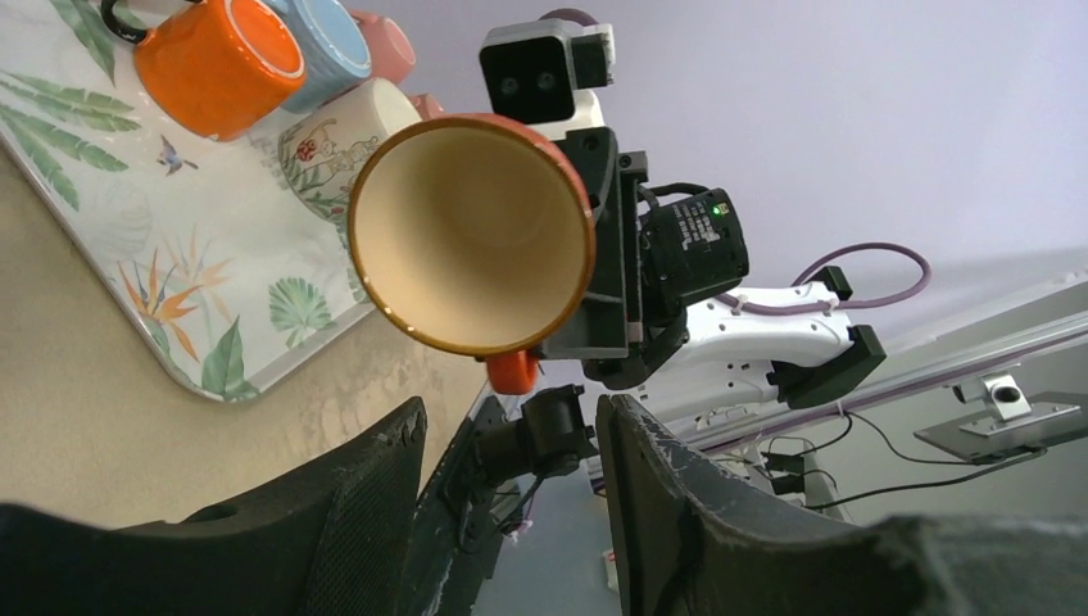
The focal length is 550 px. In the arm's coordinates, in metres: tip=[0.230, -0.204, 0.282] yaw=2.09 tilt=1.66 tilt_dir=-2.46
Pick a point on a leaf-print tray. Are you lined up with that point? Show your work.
Leaf-print tray: pixel (221, 263)
Going straight down, the gripper lands: left of the image
Gap right in the image ≈ -0.024 m, ignoring height (the point only appears right of the landing spot because of the viewpoint)
Gap up in the image ≈ 0.249 m
Image right, in the arm's axes = (cos(yaw), sin(yaw)) = (cos(2.09), sin(2.09)) = (-0.496, 0.868)
Image up, in the arm's axes = (-sin(yaw), cos(yaw)) = (-0.868, -0.496)
Move = gap right · image right + gap up · image up = -0.024 · (-0.496, 0.868) + 0.249 · (-0.868, -0.496) = (-0.204, -0.144) m
Target = tip + move = (0.230, -0.204) + (-0.204, -0.144) = (0.026, -0.348) m
Distance to move = √((-0.204)² + (-0.144)²) = 0.250 m
Lined up (within 0.02 m)? 0.250 ≥ 0.02, so no
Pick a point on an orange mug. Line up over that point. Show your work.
Orange mug: pixel (221, 64)
Going straight down, the gripper lands: left of the image
Gap right in the image ≈ -0.127 m, ignoring height (the point only appears right of the landing spot because of the viewpoint)
Gap up in the image ≈ 0.319 m
Image right, in the arm's axes = (cos(yaw), sin(yaw)) = (cos(2.09), sin(2.09)) = (-0.496, 0.868)
Image up, in the arm's axes = (-sin(yaw), cos(yaw)) = (-0.868, -0.496)
Move = gap right · image right + gap up · image up = -0.127 · (-0.496, 0.868) + 0.319 · (-0.868, -0.496) = (-0.214, -0.268) m
Target = tip + move = (0.230, -0.204) + (-0.214, -0.268) = (0.016, -0.472) m
Distance to move = √((-0.214)² + (-0.268)²) = 0.343 m
Lined up to begin with (within 0.02 m)? 0.343 ≥ 0.02, so no
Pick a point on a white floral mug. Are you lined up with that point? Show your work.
White floral mug: pixel (330, 144)
Going straight down, the gripper lands: left of the image
Gap right in the image ≈ -0.036 m, ignoring height (the point only appears right of the landing spot because of the viewpoint)
Gap up in the image ≈ 0.382 m
Image right, in the arm's axes = (cos(yaw), sin(yaw)) = (cos(2.09), sin(2.09)) = (-0.496, 0.868)
Image up, in the arm's axes = (-sin(yaw), cos(yaw)) = (-0.868, -0.496)
Move = gap right · image right + gap up · image up = -0.036 · (-0.496, 0.868) + 0.382 · (-0.868, -0.496) = (-0.314, -0.221) m
Target = tip + move = (0.230, -0.204) + (-0.314, -0.221) = (-0.084, -0.425) m
Distance to move = √((-0.314)² + (-0.221)²) = 0.384 m
Lined up (within 0.02 m)? 0.384 ≥ 0.02, so no
